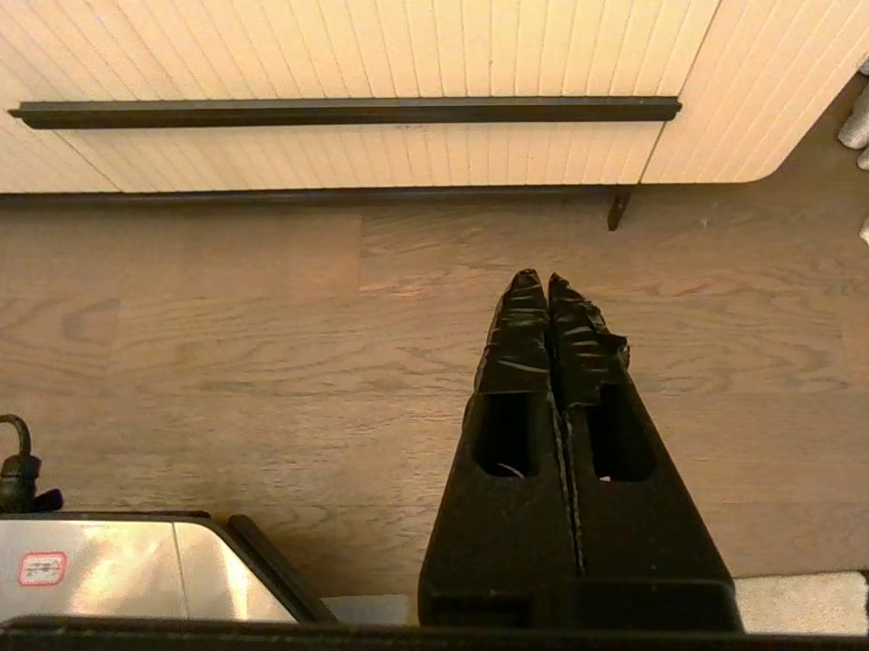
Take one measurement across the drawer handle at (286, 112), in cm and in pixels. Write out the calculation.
Real size ≈ 59.5 cm
Edges: (12, 116), (680, 108)
Size in pixels = sqrt((680 - 12)^2 + (116 - 108)^2) = 668 px
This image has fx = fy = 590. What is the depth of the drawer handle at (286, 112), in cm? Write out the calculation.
Distance = focal length * real size / size in pixels = 590 * 59.5 / 668 = 52.6 cm
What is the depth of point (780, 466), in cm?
66.7
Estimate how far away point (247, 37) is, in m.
0.454
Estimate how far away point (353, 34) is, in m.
0.449
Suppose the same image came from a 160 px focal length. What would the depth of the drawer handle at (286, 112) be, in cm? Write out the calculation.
Distance = focal length * real size / size in pixels = 160 * 59.5 / 668 = 14.3 cm
